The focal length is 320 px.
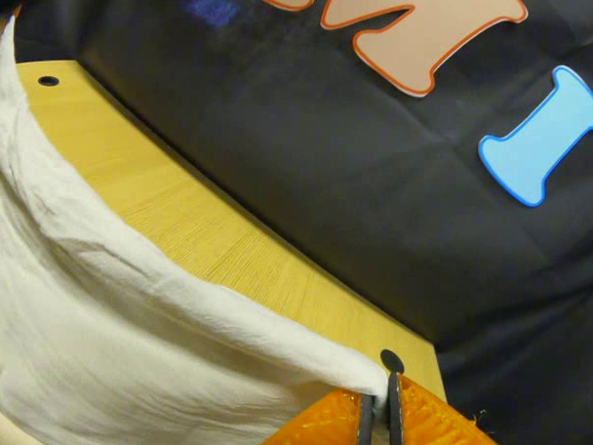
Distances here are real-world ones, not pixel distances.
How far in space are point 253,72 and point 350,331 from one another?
49.7 cm

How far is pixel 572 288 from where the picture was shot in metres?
0.522

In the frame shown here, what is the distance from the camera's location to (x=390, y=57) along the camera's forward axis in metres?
0.392

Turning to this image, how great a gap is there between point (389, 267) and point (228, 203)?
1.051ft

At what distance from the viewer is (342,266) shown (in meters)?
0.568

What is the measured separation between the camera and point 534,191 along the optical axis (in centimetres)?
43.4

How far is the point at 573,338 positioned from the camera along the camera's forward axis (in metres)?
0.507

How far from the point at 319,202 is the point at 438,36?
0.361 metres

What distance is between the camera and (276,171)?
507 mm

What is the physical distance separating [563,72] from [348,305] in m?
0.621

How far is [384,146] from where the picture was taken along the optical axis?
1.491 feet

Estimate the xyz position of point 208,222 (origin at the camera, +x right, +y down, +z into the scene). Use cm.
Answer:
(-13.5, -0.1, 46.1)

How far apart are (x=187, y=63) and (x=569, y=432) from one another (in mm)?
1205

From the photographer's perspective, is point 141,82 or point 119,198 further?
point 141,82

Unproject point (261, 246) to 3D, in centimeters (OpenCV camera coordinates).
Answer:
(-5.7, 4.3, 50.4)

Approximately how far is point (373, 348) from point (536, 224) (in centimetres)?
40.7

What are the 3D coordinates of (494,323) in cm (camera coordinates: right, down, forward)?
(46.6, 27.7, 60.2)

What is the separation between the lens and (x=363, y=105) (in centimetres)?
43.9

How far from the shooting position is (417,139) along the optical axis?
1.441 feet

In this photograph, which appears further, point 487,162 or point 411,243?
point 411,243

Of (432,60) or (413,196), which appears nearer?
(432,60)
